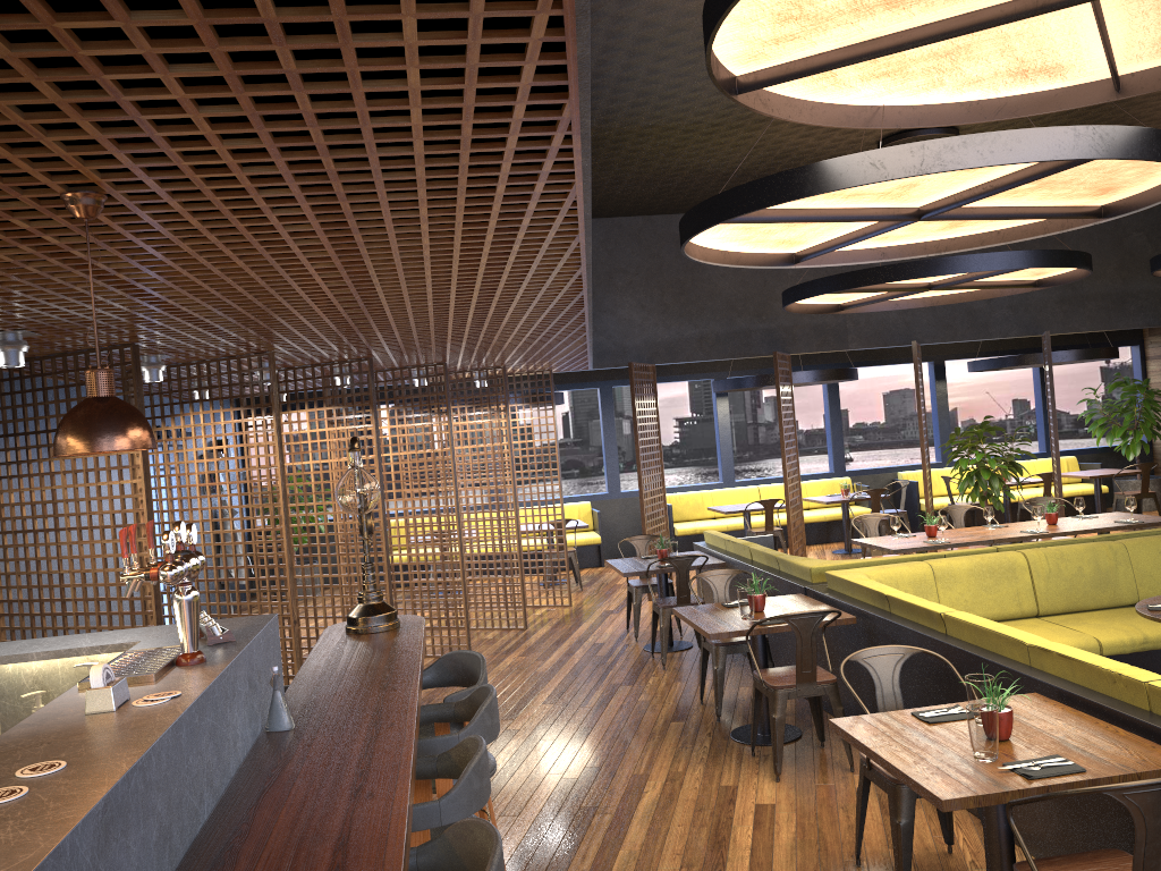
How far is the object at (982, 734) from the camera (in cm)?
339.4
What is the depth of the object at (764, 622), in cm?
594.5
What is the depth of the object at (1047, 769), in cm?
327.0
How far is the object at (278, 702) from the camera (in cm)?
326.5
